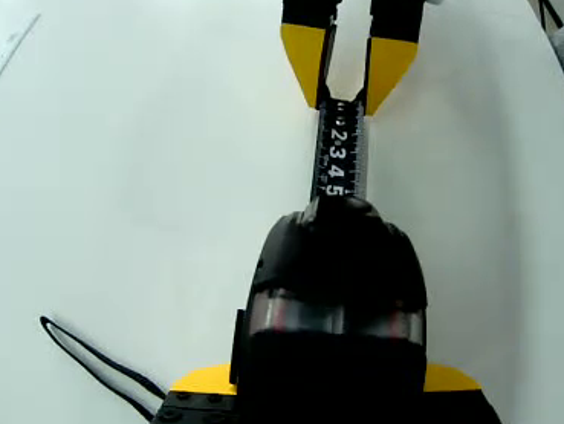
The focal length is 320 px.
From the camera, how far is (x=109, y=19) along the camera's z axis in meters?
0.230

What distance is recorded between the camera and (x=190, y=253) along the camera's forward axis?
0.153m

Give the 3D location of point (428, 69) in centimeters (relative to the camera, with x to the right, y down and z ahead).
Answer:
(9.1, -9.4, 17.8)

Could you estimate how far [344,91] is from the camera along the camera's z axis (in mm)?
176

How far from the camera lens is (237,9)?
0.688ft

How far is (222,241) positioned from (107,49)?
197 millimetres

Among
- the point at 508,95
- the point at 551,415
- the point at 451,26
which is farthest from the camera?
the point at 451,26

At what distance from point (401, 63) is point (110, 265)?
0.576 ft

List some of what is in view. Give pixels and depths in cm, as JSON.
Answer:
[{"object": "black tape measure case", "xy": [330, 320], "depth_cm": 6.4}, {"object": "blade", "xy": [340, 158], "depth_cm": 15.0}, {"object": "white table", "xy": [141, 150], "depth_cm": 17.5}]

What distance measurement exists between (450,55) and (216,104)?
0.159 m

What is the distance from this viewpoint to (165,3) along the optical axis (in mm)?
225

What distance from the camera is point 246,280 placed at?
0.147 m

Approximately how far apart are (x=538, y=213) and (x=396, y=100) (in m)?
0.109

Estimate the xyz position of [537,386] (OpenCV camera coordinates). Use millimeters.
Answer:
(132, 96, 112)

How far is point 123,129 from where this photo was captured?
0.598ft

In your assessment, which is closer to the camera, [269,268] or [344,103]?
[269,268]

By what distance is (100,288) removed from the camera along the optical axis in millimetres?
152

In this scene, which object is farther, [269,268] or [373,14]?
[373,14]
